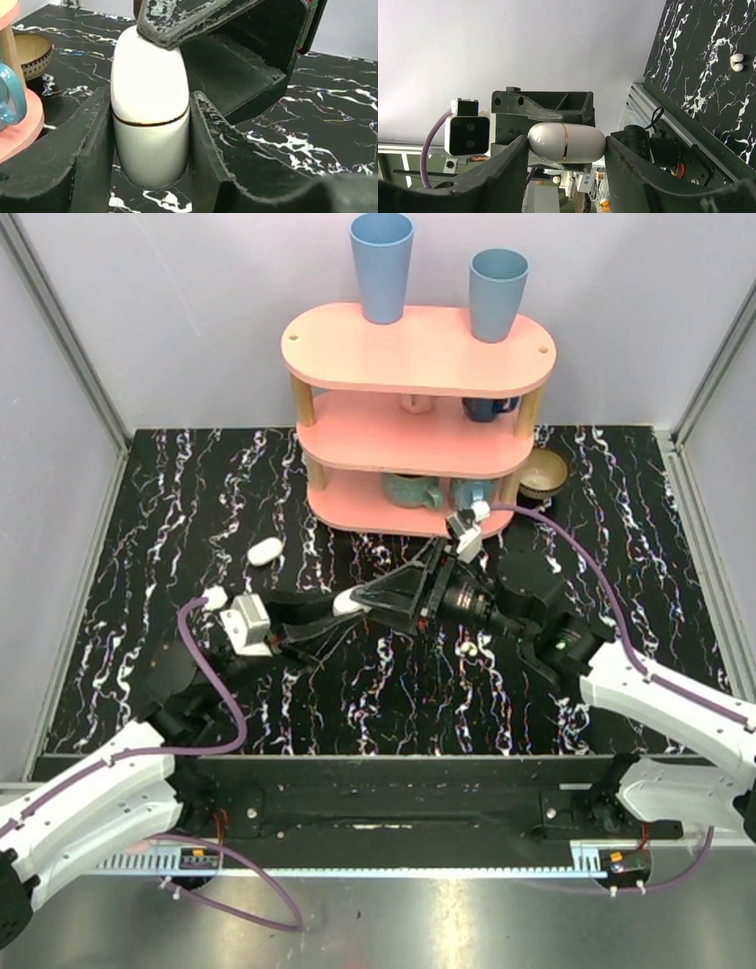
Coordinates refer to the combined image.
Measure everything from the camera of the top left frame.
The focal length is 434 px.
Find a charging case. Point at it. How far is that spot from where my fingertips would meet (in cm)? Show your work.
Where the fingertips would meet: pixel (150, 102), depth ≈ 14.9 cm
Charging case: pixel (150, 92), depth ≈ 11.9 cm
Ahead = object depth - fingertip depth = 11.9 - 14.9 = -3.0 cm
Right of the fingertips ≈ 0.0 cm
Down from the fingertips ≈ -0.7 cm
Total distance = √(ahead² + right² + down²) = √((-3.0)² + 0.0² + (-0.7)²) = 3.1 cm
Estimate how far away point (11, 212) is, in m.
0.045
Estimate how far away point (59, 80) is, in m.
0.712
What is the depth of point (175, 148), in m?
0.123
